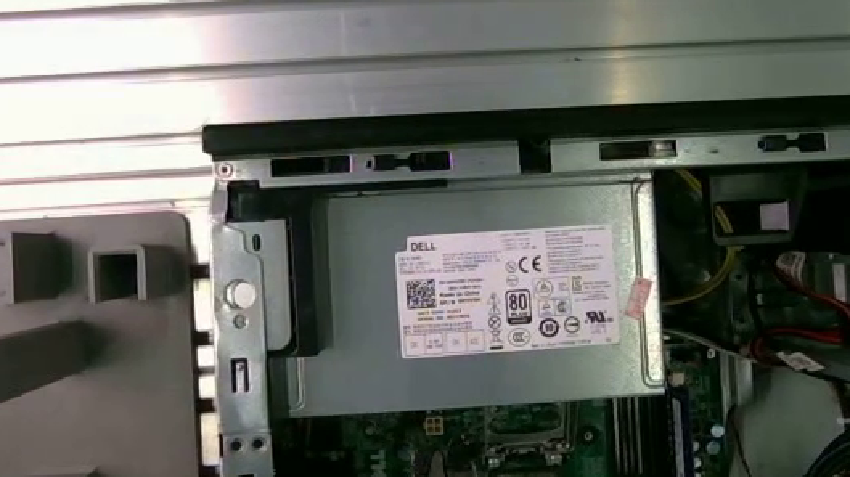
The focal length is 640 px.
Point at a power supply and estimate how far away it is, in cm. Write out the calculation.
Location: (479, 313)
Endpoints: (326, 302), (641, 283)
Apparent size = √((641 − 326)² + (302 − 283)²) = 316 px
Real size ≈ 11.1 cm
Depth = focal length × real size ÷ apparent size = 640 × 11.1 ÷ 316 = 22.5 cm
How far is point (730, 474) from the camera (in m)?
0.37
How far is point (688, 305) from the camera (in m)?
0.37
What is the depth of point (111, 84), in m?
0.38
